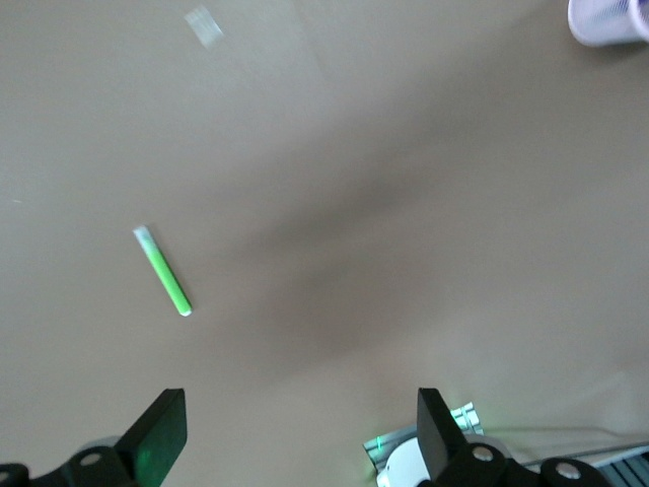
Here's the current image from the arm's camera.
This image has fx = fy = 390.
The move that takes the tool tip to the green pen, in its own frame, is 21 cm to the left, 1 cm up and 34 cm forward.
